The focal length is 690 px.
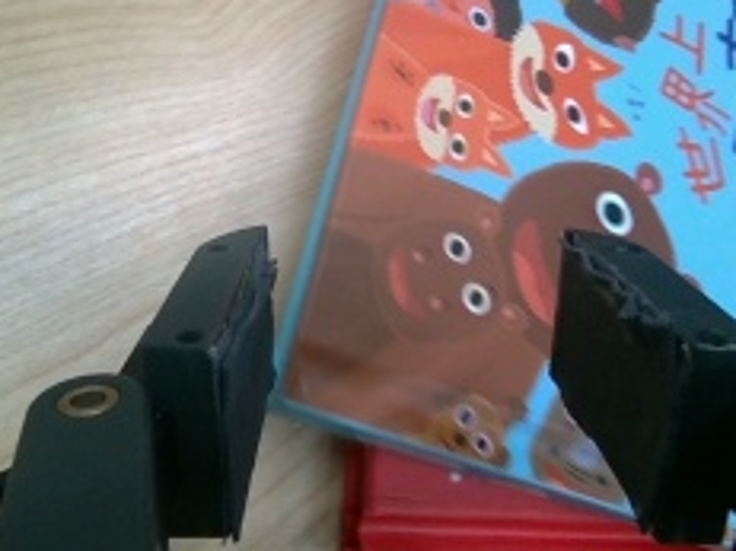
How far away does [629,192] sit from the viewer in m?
0.169

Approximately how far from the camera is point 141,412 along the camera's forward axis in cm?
6.5

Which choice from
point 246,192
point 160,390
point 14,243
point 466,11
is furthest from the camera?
point 466,11

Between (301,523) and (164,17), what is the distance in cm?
10.2

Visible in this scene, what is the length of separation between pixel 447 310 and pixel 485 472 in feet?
0.103

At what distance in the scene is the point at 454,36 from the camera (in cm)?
15.8

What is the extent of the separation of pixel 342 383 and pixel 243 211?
1.51 inches

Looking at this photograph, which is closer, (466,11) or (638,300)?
(638,300)

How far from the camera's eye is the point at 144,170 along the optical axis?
0.419 ft

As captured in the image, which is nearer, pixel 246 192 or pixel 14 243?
pixel 14 243

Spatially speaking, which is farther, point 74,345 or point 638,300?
point 74,345

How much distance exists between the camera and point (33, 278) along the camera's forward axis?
11.5 centimetres

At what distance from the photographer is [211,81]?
138 millimetres

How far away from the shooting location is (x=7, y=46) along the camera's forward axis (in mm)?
122

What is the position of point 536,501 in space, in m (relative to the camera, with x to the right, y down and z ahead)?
(0.032, 0.044, 0.134)

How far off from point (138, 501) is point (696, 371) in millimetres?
54

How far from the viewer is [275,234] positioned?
0.135 m

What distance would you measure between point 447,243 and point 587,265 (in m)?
0.049

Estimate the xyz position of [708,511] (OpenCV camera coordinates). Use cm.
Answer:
(3.7, 2.6, 7.6)

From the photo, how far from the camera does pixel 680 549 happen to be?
0.146m

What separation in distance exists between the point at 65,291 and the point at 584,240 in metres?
0.084

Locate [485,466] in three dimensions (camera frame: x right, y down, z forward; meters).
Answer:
(0.022, 0.036, 0.131)

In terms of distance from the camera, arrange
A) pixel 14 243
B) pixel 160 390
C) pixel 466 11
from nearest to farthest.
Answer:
pixel 160 390
pixel 14 243
pixel 466 11
